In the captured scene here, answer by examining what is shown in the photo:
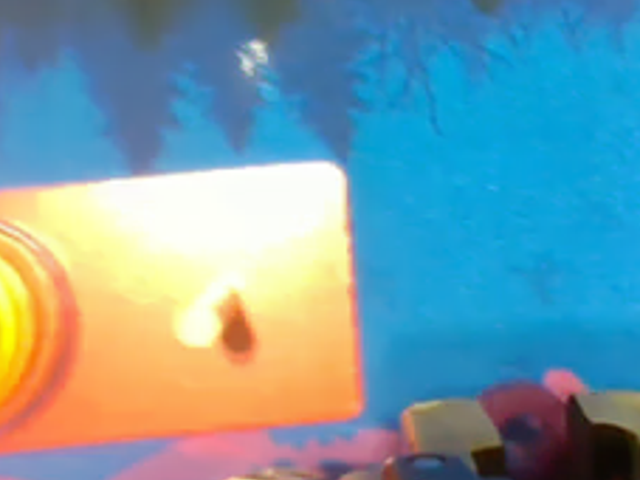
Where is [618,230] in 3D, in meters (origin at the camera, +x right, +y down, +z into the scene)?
(0.070, -0.002, 0.302)

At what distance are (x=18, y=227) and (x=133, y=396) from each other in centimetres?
4.7

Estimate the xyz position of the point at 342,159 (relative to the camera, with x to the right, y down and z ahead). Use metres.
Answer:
(0.005, -0.019, 0.302)

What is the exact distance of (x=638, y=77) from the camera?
0.30m

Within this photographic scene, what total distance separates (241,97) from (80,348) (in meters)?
0.07

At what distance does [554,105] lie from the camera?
0.991 ft

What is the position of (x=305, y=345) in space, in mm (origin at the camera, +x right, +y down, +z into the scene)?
(-3, 24, 293)

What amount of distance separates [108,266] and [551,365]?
105 millimetres

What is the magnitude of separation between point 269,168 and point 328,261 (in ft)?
0.08

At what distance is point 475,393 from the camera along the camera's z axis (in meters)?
0.30

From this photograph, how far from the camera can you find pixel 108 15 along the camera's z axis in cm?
30.2

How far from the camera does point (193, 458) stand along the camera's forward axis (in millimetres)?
301

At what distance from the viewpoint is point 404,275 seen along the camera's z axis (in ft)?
0.99

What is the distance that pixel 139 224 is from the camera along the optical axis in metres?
0.29

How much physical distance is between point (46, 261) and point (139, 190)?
26mm

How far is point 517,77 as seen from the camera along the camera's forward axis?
0.30m

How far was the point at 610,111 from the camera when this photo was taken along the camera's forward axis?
302mm

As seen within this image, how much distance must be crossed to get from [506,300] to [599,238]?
2.6 centimetres
